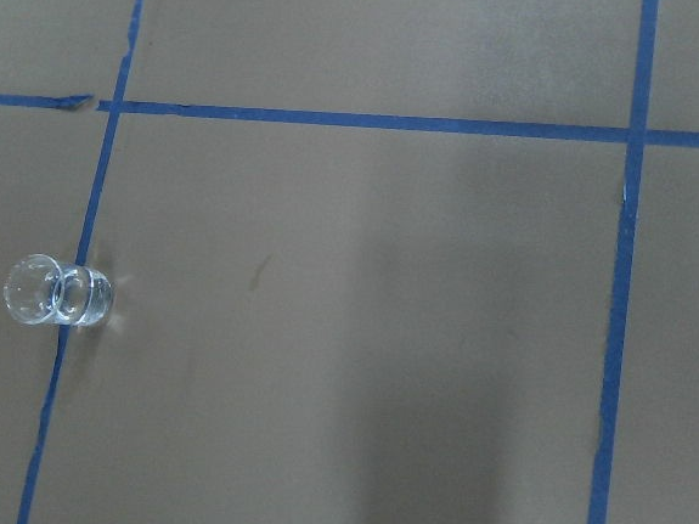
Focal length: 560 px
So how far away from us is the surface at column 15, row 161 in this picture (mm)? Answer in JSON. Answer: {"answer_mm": 489}
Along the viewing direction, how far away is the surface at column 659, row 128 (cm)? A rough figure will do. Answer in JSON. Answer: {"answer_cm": 37}
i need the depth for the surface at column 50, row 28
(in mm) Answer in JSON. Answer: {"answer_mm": 503}
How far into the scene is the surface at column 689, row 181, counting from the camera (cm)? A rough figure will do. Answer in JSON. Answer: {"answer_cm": 36}
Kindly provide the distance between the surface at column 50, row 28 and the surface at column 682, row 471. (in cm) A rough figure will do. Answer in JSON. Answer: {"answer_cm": 60}
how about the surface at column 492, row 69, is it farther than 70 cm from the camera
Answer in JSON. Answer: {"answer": false}
